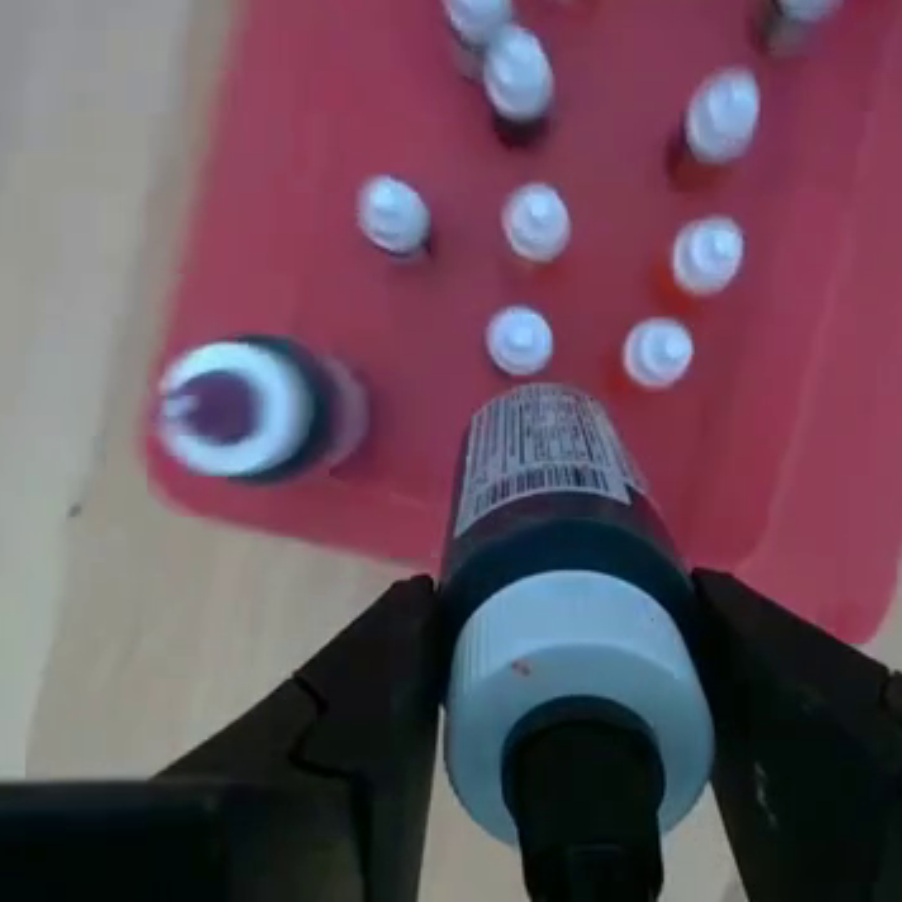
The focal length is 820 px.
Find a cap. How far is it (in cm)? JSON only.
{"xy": [720, 115], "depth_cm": 22.1}
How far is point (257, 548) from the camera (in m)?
0.267
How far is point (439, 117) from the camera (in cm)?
26.3
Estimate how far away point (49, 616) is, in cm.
26.8
